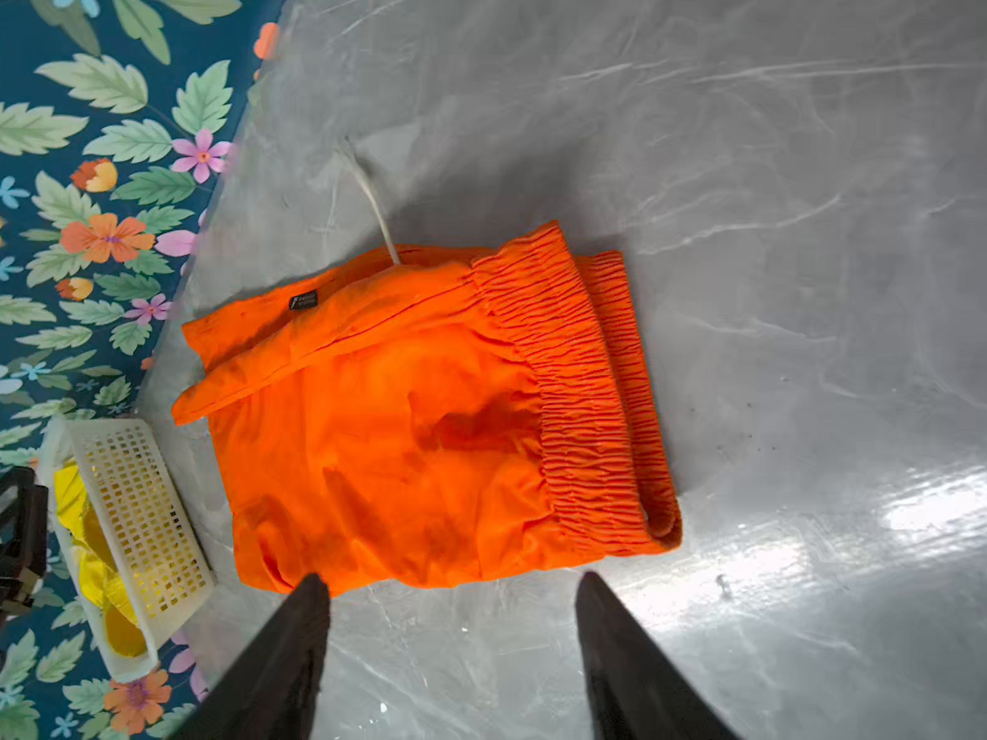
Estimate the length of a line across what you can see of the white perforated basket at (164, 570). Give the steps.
Real size ~ 30.0 cm
Edges: (82, 420), (166, 640)
Apparent size = sqrt((166 - 82)**2 + (640 - 420)**2) = 235 px
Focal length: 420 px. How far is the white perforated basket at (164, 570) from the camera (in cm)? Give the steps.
Depth = focal length * real size / apparent size = 420 * 30.0 / 235 = 53.6 cm
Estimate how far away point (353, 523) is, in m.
0.383
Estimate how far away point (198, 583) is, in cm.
59.4
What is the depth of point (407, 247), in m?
0.308
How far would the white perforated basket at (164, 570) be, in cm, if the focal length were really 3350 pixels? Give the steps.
Depth = focal length * real size / apparent size = 3350 * 30.0 / 235 = 427.7 cm
